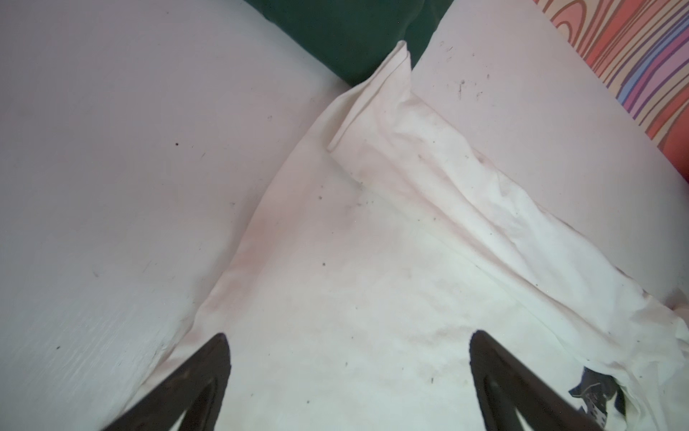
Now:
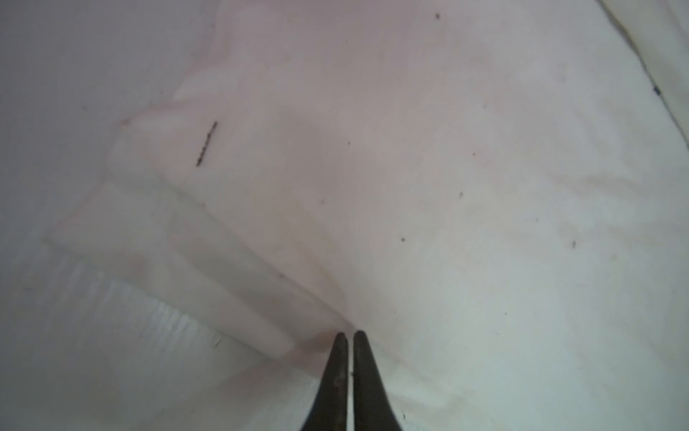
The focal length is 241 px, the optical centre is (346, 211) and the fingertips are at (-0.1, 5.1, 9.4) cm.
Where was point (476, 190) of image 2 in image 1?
[356, 360]
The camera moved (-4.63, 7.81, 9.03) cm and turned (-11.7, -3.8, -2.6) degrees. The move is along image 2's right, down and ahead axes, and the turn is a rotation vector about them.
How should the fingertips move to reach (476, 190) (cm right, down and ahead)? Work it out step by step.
Match in image 1: (356, 360)
Lens distortion: small
Corrected for the turn = (356, 360) rotated by (11.7, 3.8, 2.6) degrees = (365, 300)
Shift in x = 365 - 476 = -111 px
Pixels from centre = 365 - 346 = 19 px
Depth = (focal length * move right - pixels from centre * move ahead) / shift = (241 * (-4.63) - 19 * 9.03) / (-111) = (-1115.83 - 171.57) / (-111) = -1287.4 / (-111) = 11.6 cm
Right of the camera = (x - centre x) * depth / focal length = (476 - 346) * 11.6 / 241 = 6.3 cm
Down from the camera = (y - centre y) * depth / focal length = (190 - 211) * 11.6 / 241 = -1.0 cm
Offset = (right, down, depth) - fingertips = (6.3, -1.0, 11.6) - (-0.1, 5.1, 9.4) = (6.4, -6.1, 2.2) cm
Between the fingers? no
